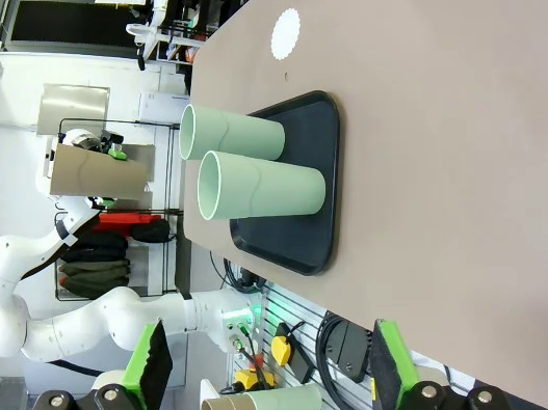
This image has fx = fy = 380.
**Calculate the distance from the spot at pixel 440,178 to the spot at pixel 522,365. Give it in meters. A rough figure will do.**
about 0.2 m

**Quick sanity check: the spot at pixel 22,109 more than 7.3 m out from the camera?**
no

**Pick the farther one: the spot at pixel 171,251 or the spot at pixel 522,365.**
the spot at pixel 171,251

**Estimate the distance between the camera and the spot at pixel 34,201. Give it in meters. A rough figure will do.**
about 3.6 m

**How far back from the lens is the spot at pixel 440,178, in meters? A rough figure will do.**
about 0.4 m

